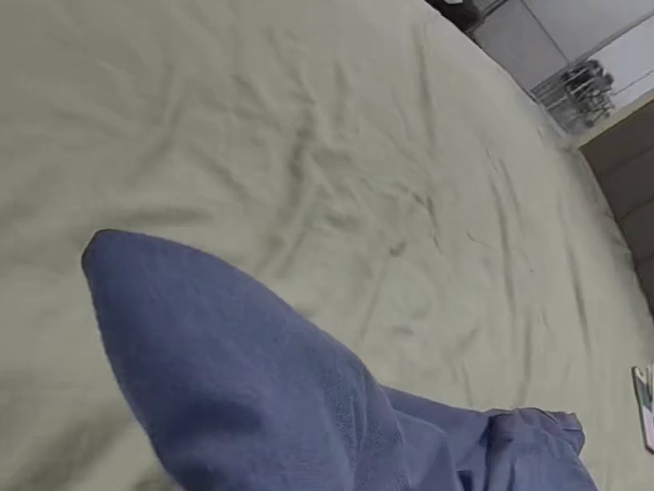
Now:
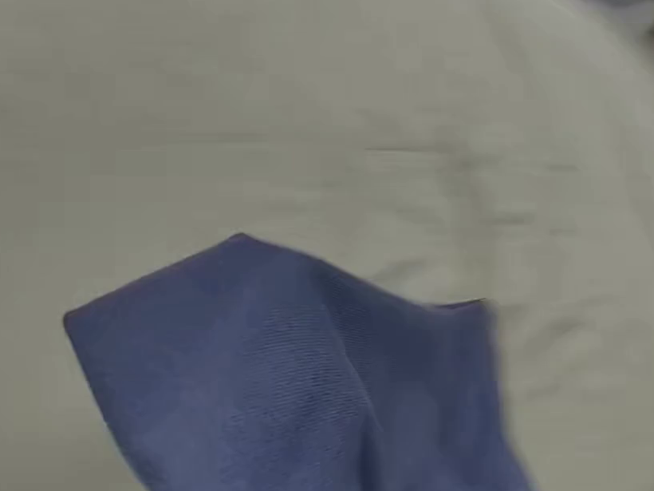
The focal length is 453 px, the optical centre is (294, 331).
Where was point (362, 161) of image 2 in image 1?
[192, 105]
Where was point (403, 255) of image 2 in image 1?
[190, 201]
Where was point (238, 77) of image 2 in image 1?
[111, 0]
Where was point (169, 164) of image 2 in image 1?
out of view
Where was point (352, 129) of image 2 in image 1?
[198, 77]
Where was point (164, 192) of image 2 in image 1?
out of view
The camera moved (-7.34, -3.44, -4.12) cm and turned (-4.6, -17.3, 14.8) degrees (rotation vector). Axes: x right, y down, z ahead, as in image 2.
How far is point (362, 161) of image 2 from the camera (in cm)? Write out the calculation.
Same point in image 1: (192, 105)
Lens distortion: too large to triangulate
Estimated depth ≈ 31.1 cm
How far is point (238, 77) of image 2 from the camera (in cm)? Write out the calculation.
Same point in image 1: (111, 0)
Lens distortion: too large to triangulate
Estimated depth ≈ 32.3 cm
